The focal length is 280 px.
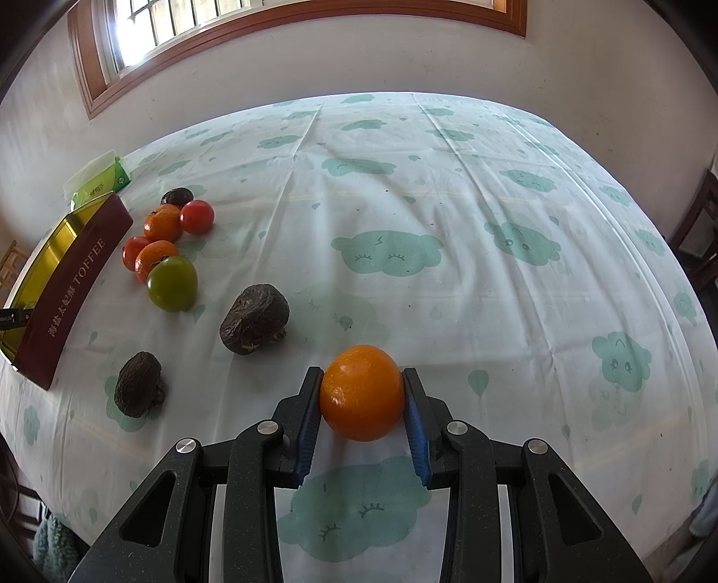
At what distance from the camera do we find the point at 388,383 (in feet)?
0.330

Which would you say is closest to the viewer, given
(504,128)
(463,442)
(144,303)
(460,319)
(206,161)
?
(463,442)

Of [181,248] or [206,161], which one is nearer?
[181,248]

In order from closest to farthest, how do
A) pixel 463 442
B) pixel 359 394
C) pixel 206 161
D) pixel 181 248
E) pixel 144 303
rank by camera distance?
pixel 463 442 → pixel 359 394 → pixel 144 303 → pixel 181 248 → pixel 206 161

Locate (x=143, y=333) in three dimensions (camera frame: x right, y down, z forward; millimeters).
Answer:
(-155, 21, 152)

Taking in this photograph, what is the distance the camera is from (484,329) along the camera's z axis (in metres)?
0.142

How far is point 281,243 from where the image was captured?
191 mm

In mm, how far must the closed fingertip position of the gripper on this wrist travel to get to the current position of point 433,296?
64

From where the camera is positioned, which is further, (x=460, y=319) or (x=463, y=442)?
(x=460, y=319)

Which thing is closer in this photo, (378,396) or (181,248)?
(378,396)

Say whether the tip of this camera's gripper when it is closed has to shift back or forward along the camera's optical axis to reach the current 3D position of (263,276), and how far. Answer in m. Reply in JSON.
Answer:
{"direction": "forward", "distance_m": 0.044}

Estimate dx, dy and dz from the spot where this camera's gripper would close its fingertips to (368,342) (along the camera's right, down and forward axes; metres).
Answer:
(0.003, -0.017, 0.013)

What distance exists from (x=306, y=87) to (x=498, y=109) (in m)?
0.524

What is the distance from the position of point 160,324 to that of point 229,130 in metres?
0.420

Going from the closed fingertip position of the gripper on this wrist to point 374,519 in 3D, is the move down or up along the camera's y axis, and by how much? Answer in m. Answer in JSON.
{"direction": "down", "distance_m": 0.056}

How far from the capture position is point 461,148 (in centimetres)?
27.9

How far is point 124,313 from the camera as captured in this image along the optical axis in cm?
16.4

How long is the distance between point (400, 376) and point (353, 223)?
0.128 meters

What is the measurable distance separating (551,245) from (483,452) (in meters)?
0.188

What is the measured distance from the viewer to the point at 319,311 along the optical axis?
0.155 meters

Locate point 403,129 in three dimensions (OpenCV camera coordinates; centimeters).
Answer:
(5.8, -23.6, 31.7)

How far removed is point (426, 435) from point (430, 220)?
0.163 metres

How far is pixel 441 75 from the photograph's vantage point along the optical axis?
1.821 feet

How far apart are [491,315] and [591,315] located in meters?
0.084

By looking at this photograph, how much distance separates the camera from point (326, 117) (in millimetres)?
365

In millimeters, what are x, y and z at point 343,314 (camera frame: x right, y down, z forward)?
(-9, 6, 153)

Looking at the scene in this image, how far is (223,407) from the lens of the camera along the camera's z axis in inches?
4.85
